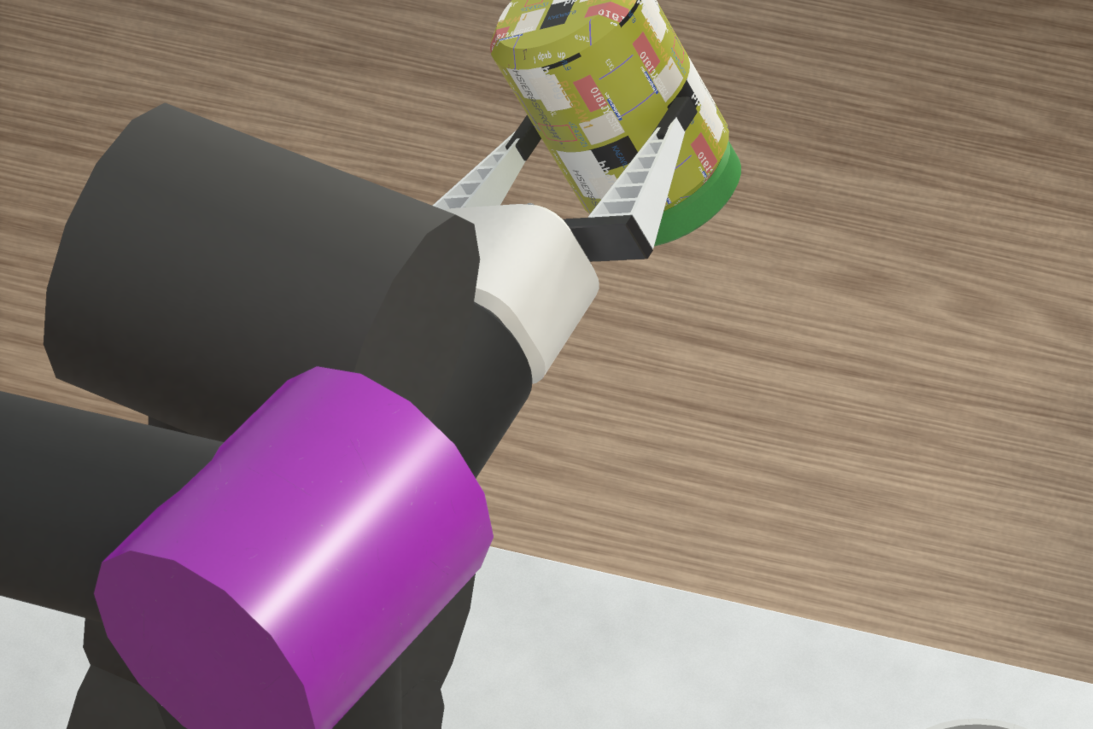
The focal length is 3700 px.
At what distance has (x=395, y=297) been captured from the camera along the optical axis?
1192mm

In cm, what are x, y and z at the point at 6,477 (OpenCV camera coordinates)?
(-15.5, 3.2, 106.0)

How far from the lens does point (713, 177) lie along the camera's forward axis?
5.039 ft

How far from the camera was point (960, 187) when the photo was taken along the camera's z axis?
2.943 m

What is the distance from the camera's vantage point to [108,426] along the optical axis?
41.98 inches

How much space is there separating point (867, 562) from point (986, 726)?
1.190 m

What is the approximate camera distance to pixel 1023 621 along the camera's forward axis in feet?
8.701

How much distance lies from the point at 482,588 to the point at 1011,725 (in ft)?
0.934

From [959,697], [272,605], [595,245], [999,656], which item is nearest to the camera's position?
[272,605]

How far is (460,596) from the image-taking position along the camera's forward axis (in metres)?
1.387

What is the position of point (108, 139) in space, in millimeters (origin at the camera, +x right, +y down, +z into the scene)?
(-349, -179, 2945)

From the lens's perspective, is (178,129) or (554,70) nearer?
(178,129)

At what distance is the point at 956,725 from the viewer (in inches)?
58.79

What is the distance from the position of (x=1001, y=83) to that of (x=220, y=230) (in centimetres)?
189.6

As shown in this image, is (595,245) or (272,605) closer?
(272,605)

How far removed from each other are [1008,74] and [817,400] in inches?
15.78

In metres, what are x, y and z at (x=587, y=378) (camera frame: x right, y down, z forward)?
(0.031, 0.011, 2.793)

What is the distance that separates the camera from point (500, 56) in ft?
4.939

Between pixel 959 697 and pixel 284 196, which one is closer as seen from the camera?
pixel 284 196

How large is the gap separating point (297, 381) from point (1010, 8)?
2.102 m

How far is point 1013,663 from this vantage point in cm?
262.6

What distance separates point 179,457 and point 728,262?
6.079 ft

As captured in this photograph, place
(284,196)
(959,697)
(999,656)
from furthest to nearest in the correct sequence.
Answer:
1. (999,656)
2. (959,697)
3. (284,196)
